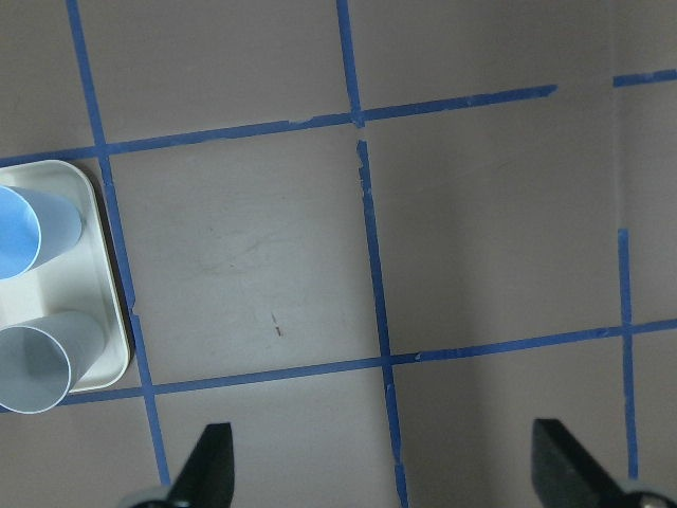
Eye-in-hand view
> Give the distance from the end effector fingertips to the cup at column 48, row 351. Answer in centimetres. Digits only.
42.1
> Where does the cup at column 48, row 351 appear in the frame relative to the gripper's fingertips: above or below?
above
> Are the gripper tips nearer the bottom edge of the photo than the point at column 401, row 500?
no
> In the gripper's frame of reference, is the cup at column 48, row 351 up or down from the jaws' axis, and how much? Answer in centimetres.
down 6.5
